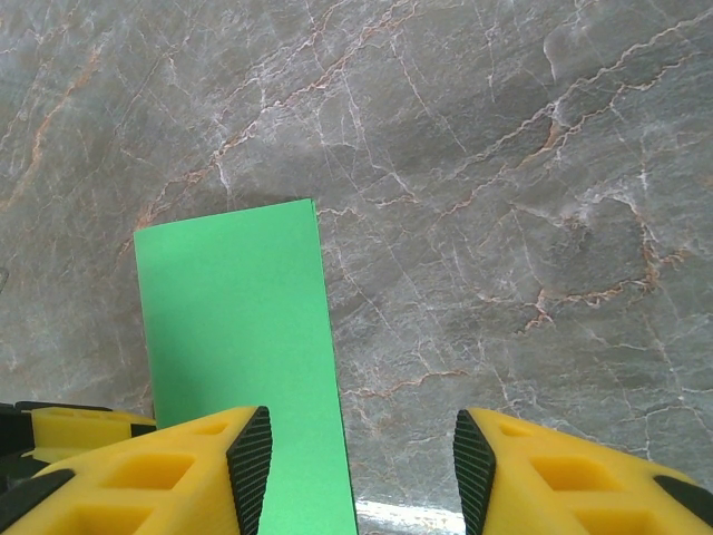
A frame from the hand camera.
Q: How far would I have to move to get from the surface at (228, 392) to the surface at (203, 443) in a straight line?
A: Somewhere around 117 millimetres.
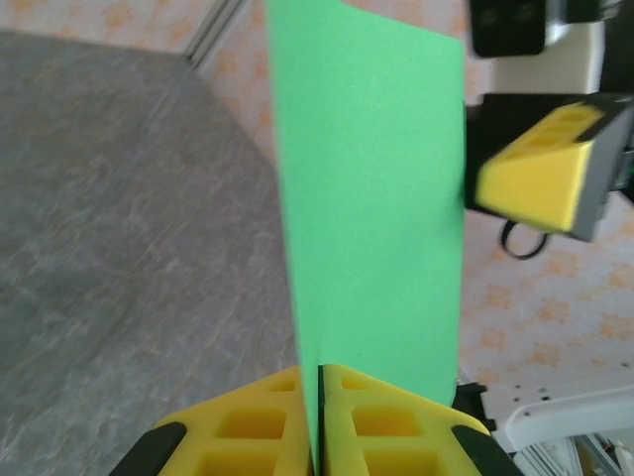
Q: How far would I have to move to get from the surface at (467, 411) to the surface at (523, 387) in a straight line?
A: Somewhere around 71 millimetres.
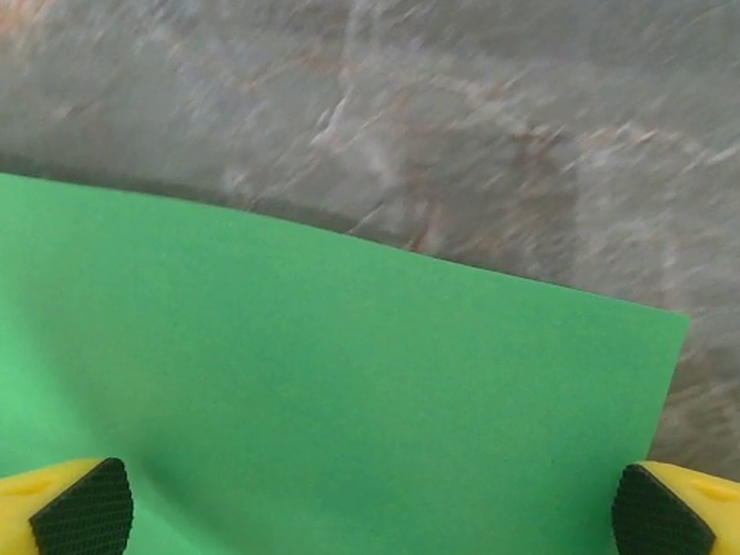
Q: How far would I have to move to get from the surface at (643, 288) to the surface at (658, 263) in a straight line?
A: Somewhere around 4 millimetres.
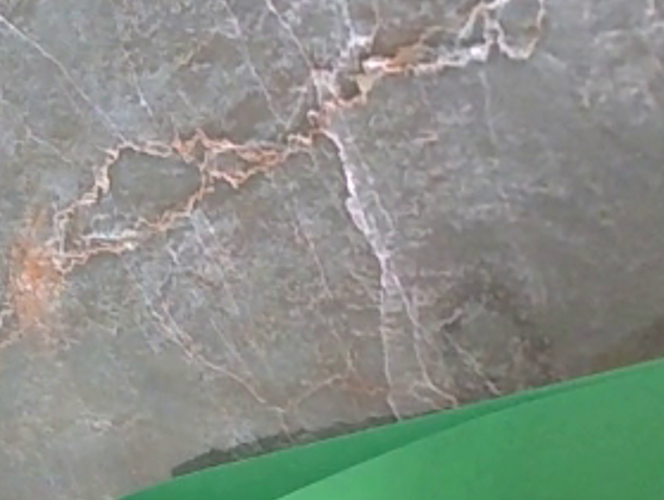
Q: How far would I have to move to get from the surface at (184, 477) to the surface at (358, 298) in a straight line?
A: Somewhere around 41 millimetres.
